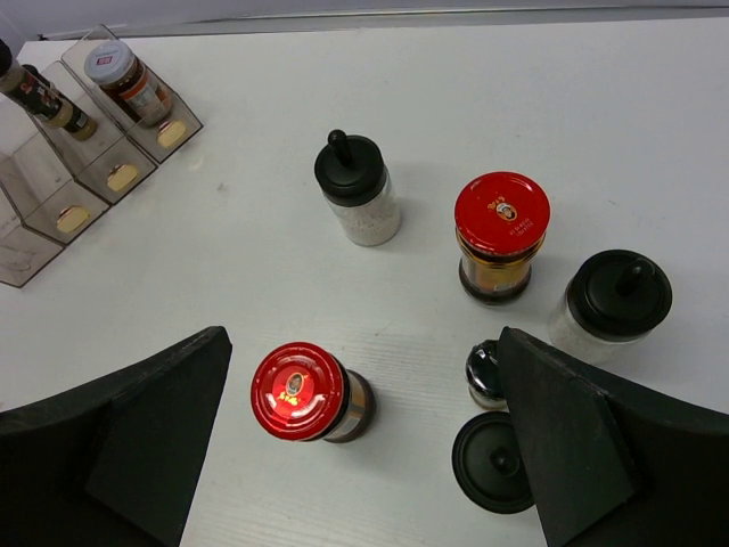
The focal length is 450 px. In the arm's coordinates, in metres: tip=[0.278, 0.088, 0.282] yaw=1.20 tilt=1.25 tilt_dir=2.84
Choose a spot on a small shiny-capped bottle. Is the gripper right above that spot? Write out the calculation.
Small shiny-capped bottle: pixel (486, 374)
Where the gripper would land: (432, 410)
Error right in the picture ≈ 0.047 m
Error up in the picture ≈ 0.013 m
Picture right, in the arm's axes = (cos(yaw), sin(yaw)) = (cos(1.20), sin(1.20)) = (0.362, 0.932)
Picture up, in the arm's axes = (-sin(yaw), cos(yaw)) = (-0.932, 0.362)
Move = error right × picture right + error up × picture up = 0.047 × (0.362, 0.932) + 0.013 × (-0.932, 0.362) = (0.005, 0.049) m
Target = tip + move = (0.278, 0.088) + (0.005, 0.049) = (0.283, 0.137) m
Length of the move = √(0.005² + 0.049²) = 0.049 m
Lined up (within 0.02 m)? 0.049 ≥ 0.02, so no
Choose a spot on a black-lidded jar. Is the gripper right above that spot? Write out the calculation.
Black-lidded jar: pixel (492, 462)
Where the gripper would land: (432, 410)
Error right in the picture ≈ 0.044 m
Error up in the picture ≈ -0.042 m
Picture right, in the arm's axes = (cos(yaw), sin(yaw)) = (cos(1.20), sin(1.20)) = (0.362, 0.932)
Picture up, in the arm's axes = (-sin(yaw), cos(yaw)) = (-0.932, 0.362)
Move = error right × picture right + error up × picture up = 0.044 × (0.362, 0.932) + (-0.042) × (-0.932, 0.362) = (0.055, 0.026) m
Target = tip + move = (0.278, 0.088) + (0.055, 0.026) = (0.333, 0.114) m
Length of the move = √(0.055² + 0.026²) = 0.061 m
Lined up (within 0.02 m)? 0.061 ≥ 0.02, so no
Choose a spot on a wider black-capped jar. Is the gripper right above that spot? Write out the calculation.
Wider black-capped jar: pixel (617, 299)
Where the gripper would land: (432, 410)
Error right in the picture ≈ 0.137 m
Error up in the picture ≈ 0.059 m
Picture right, in the arm's axes = (cos(yaw), sin(yaw)) = (cos(1.20), sin(1.20)) = (0.362, 0.932)
Picture up, in the arm's axes = (-sin(yaw), cos(yaw)) = (-0.932, 0.362)
Move = error right × picture right + error up × picture up = 0.137 × (0.362, 0.932) + 0.059 × (-0.932, 0.362) = (-0.005, 0.149) m
Target = tip + move = (0.278, 0.088) + (-0.005, 0.149) = (0.273, 0.237) m
Length of the move = √((-0.005)² + 0.149²) = 0.149 m
Lined up (within 0.02 m)? 0.149 ≥ 0.02, so no
